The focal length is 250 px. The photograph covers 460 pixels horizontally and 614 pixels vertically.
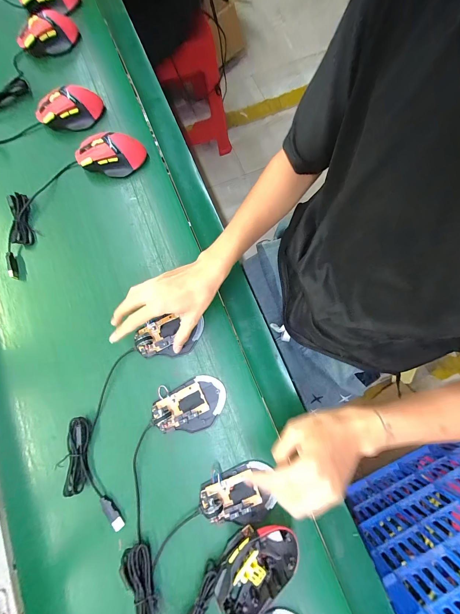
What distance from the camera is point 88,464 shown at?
370 millimetres

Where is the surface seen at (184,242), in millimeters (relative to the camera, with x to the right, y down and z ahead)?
(-82, -115, 446)

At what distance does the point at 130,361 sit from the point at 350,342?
351 mm

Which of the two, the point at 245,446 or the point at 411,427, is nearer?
the point at 411,427

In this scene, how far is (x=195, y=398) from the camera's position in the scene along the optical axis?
0.381 meters

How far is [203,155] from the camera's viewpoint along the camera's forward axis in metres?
1.215

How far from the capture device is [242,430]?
1.244ft

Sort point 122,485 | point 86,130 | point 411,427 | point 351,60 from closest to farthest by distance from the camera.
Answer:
point 351,60
point 411,427
point 122,485
point 86,130

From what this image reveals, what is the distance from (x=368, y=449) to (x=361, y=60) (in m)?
0.390

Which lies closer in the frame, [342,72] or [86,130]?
[342,72]

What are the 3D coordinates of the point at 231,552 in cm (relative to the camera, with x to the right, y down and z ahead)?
(0.2, 32.1, 33.1)

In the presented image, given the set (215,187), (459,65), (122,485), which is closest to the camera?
(459,65)

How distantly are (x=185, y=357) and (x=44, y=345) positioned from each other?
231 mm

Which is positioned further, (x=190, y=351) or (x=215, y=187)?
(x=215, y=187)

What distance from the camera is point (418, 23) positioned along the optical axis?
0.171 metres

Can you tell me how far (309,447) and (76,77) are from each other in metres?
0.795

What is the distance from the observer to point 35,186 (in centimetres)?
48.5

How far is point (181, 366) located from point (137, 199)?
307 mm

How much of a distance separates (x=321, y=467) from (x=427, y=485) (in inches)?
19.79

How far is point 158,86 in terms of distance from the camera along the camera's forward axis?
0.500 meters

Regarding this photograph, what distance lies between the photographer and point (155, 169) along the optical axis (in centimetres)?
46.6

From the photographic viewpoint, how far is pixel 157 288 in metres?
0.345

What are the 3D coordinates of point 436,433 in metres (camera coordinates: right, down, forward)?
(0.244, 0.149, 0.298)
